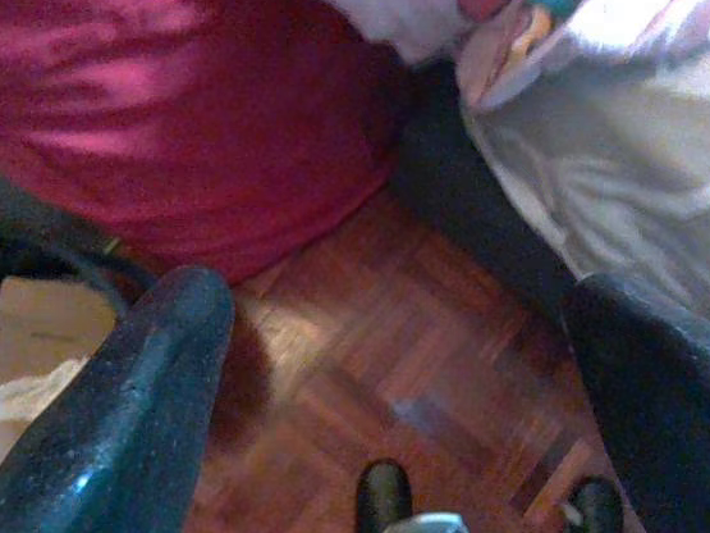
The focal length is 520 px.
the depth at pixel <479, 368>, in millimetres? about 678 mm
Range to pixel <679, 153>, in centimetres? about 31.9 cm
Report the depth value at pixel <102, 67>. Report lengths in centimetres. about 28.8 cm
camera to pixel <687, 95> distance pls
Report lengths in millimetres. about 306 mm
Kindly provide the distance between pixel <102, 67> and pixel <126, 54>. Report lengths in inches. about 0.6 in
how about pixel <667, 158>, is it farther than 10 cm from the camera yes
